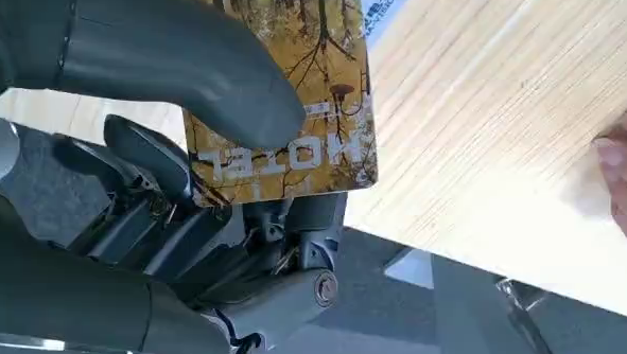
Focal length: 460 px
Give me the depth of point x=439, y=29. 18.1 cm
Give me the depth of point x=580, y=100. 23.2 cm
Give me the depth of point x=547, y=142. 24.9 cm
